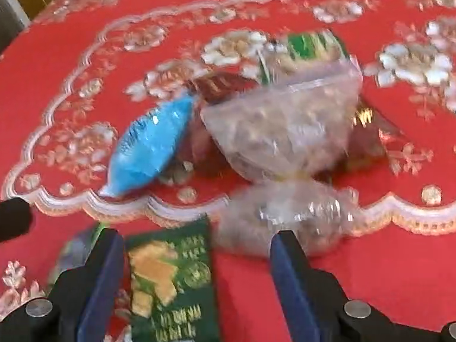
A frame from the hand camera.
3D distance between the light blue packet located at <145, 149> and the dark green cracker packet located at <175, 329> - 0.113 meters
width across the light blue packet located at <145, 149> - 0.035 meters
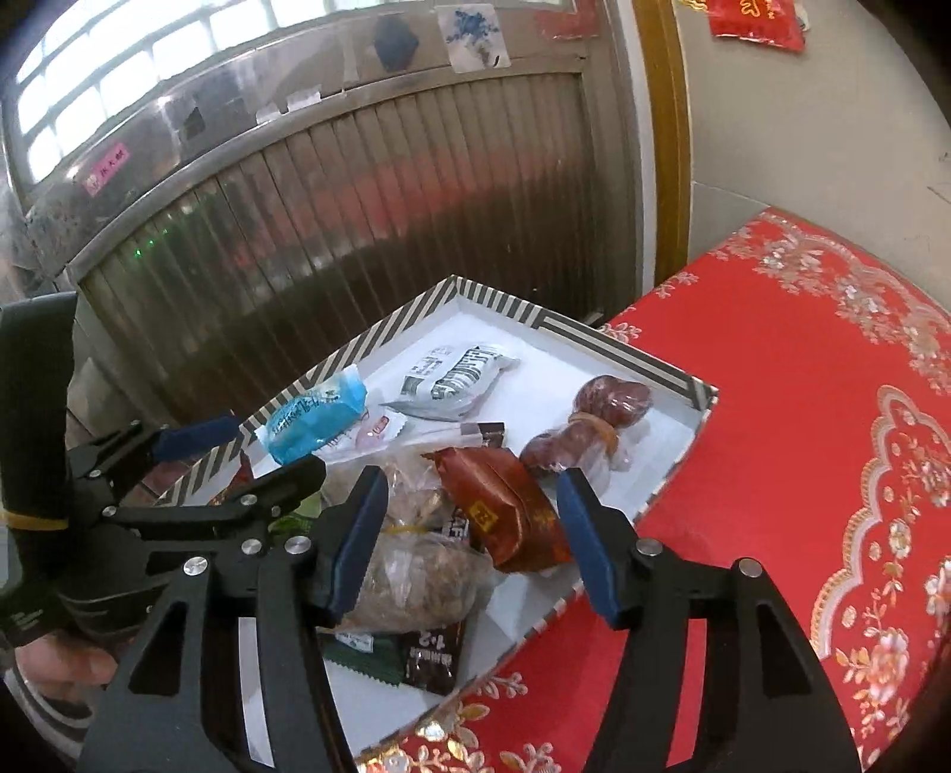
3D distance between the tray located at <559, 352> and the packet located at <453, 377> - 0.074 meters
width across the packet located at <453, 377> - 0.067 meters
